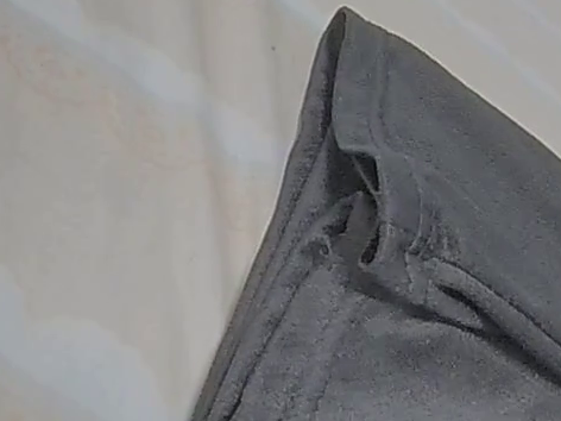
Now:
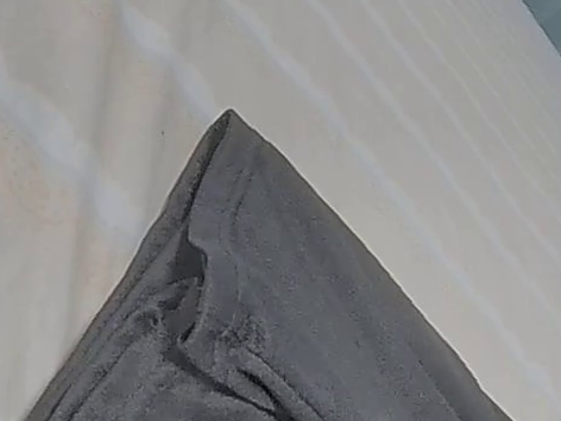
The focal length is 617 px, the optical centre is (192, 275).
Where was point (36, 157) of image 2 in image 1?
[141, 100]
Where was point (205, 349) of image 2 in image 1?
[396, 266]
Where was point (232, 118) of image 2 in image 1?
[347, 16]
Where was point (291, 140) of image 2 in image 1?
[412, 31]
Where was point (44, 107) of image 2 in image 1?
[136, 45]
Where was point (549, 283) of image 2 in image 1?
out of view
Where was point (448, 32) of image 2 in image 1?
out of view
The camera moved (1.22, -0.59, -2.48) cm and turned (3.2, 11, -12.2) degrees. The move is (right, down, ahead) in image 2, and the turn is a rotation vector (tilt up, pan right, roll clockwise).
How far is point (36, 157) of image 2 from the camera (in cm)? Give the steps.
In image 1: (141, 100)
Lens distortion: small
Corrected for the turn = (141, 100) rotated by (-3.2, -11, 12.2) degrees = (57, 112)
Shift in y = 112 - 157 = -45 px
Pixels from centre = 112 - 275 = -163 px
Depth = (focal length * move down - pixels from centre * move ahead) / shift = (617 * (-0.59) - (-163) * (-2.48)) / (-45) = (-364.03 - 404.24) / (-45) = -768.27 / (-45) = 17.1 cm
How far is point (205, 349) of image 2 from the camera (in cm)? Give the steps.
In image 1: (396, 266)
Lens distortion: small
Corrected for the turn = (396, 266) rotated by (-3.2, -11, 12.2) degrees = (266, 329)
Shift in x = 266 - 205 = 61 px
Pixels from centre = 266 - 192 = 74 px
Depth = (focal length * move right - pixels from centre * move ahead) / shift = (617 * 1.22 - 74 * (-2.48)) / 61 = (752.74 - (-183.52)) / 61 = 936.26 / 61 = 15.3 cm
